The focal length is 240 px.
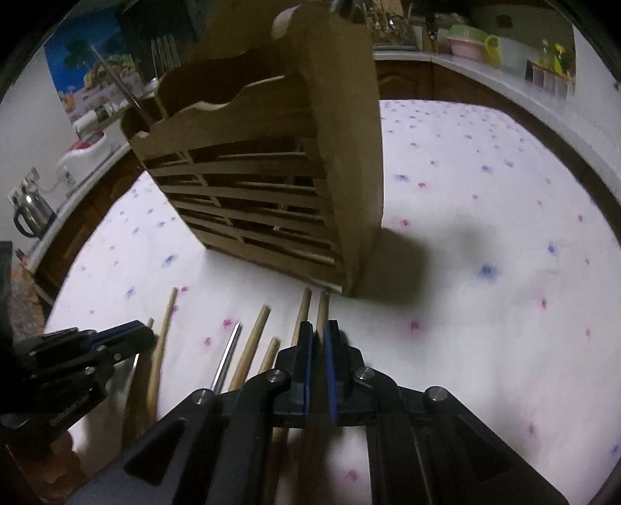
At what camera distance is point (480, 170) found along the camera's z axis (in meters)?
0.18

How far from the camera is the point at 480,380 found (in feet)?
0.29

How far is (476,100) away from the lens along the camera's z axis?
427 mm

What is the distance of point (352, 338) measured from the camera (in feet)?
0.40

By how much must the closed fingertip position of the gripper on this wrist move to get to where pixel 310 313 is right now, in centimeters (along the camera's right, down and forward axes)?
(-0.4, -1.0, 0.6)

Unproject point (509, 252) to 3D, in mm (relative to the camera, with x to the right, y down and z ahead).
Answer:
(132, -10, 123)

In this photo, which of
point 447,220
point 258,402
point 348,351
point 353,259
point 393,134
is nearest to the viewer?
point 258,402

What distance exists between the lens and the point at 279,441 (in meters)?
0.09

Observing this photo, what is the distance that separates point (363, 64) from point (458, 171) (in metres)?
0.16

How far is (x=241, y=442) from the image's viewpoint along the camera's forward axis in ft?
0.16

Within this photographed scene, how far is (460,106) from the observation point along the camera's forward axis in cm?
29.5

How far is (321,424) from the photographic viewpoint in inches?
3.81

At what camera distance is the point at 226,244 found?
16.3cm

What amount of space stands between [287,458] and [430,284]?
0.400 feet

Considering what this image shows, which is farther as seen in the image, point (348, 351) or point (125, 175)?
point (125, 175)

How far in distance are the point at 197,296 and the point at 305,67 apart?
0.528 ft

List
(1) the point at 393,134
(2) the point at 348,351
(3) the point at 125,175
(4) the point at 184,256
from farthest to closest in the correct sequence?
(3) the point at 125,175 > (1) the point at 393,134 > (4) the point at 184,256 > (2) the point at 348,351

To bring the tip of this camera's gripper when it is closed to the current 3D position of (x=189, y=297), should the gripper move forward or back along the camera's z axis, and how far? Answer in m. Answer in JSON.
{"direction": "forward", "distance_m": 0.033}

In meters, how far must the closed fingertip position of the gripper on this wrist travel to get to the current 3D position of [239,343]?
0.05

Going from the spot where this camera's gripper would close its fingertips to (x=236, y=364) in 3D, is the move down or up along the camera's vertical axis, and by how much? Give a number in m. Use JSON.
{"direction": "down", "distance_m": 0.020}

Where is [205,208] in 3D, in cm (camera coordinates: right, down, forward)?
(-6.7, -3.5, 13.2)

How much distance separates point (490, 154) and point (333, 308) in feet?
0.81

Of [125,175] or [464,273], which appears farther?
[125,175]

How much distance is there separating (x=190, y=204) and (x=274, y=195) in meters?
0.08

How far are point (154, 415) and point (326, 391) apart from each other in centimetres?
11.9

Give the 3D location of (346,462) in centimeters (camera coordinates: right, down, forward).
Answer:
(1.4, 9.0, 8.3)

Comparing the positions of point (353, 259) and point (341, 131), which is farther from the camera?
point (353, 259)
